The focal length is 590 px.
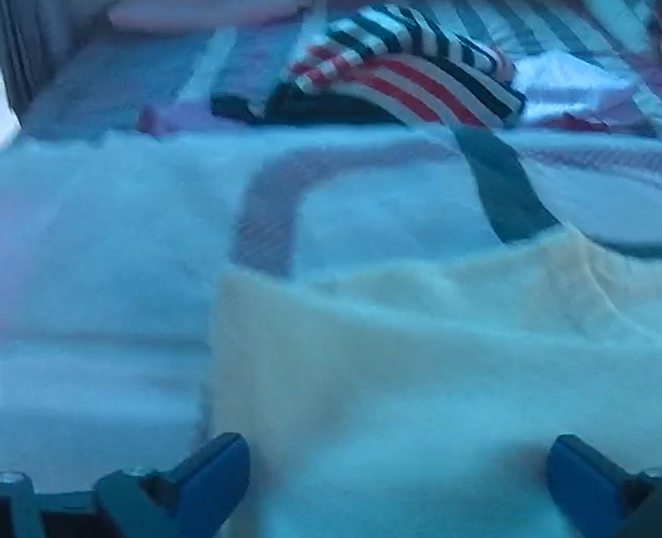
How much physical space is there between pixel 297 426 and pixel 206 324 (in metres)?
0.059

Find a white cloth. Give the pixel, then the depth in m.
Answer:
[574, 83], 0.879 m

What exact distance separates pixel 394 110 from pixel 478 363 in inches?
21.10

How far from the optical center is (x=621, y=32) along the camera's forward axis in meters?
1.147

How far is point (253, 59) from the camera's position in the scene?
1139mm

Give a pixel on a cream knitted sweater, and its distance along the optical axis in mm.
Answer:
(574, 385), 175 mm

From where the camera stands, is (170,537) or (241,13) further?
(241,13)

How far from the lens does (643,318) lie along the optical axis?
195 millimetres

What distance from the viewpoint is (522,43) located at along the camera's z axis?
3.727 feet

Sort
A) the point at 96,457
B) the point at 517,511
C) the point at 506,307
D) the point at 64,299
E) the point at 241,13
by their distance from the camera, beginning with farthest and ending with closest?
the point at 241,13
the point at 64,299
the point at 506,307
the point at 96,457
the point at 517,511

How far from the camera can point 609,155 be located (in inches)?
11.20

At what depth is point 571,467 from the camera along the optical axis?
0.126 meters

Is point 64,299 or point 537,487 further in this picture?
point 64,299

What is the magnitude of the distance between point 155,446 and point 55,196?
17.1 centimetres

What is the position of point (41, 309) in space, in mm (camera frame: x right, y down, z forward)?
(-118, 15, 221)

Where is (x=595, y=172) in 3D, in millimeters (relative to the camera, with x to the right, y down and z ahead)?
(130, -49, 272)

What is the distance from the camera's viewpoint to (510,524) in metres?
0.141

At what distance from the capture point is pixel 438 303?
0.206 meters

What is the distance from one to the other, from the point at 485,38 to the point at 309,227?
42.12 inches
